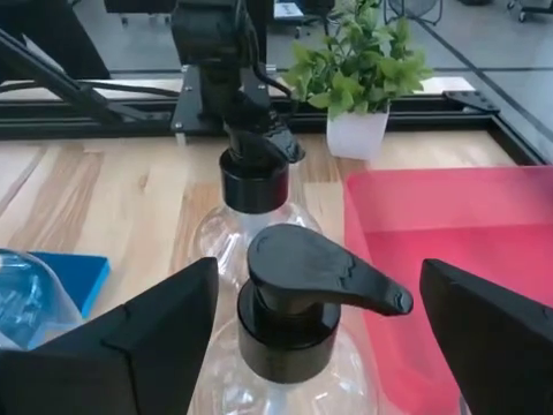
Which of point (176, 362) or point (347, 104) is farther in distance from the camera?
point (347, 104)

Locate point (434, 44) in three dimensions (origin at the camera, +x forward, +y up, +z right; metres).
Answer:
(3.368, 1.488, 1.447)

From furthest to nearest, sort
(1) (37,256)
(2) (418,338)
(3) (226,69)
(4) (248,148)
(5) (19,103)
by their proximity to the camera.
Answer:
(5) (19,103), (3) (226,69), (1) (37,256), (2) (418,338), (4) (248,148)

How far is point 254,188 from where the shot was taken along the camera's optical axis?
15.7 centimetres

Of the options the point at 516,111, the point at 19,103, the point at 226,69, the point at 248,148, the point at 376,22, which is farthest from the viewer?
the point at 516,111

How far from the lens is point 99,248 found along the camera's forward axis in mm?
352

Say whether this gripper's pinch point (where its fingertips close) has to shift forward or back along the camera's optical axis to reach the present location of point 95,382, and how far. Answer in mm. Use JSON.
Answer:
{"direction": "back", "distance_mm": 58}

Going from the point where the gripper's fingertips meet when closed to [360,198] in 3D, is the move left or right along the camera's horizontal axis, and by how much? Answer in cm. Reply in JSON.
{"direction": "right", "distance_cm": 6.4}

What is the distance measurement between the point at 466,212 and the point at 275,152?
0.942 ft

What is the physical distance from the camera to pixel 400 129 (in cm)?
51.7

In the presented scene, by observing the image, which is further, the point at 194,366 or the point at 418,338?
the point at 418,338

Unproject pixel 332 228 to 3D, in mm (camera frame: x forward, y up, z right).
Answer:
(375, -21, 56)

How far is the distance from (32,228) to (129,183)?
0.340 feet

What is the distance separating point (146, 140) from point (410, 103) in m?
0.38

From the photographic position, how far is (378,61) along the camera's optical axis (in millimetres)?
361

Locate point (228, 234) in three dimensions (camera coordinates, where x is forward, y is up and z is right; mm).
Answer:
(184, -13, -23)

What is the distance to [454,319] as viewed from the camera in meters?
0.09

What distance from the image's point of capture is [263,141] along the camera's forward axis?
149 mm

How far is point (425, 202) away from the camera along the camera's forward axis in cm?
35.5

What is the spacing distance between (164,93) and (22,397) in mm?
565

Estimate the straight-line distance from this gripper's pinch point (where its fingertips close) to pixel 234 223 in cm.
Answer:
7.6

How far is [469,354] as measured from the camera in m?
0.08

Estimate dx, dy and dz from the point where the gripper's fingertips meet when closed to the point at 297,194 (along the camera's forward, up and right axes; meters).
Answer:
(0.306, 0.034, 0.011)

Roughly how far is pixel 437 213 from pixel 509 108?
2.62 metres

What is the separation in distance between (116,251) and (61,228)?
7.0 centimetres

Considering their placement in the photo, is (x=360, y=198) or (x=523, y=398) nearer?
(x=523, y=398)

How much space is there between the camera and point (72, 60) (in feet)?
4.14
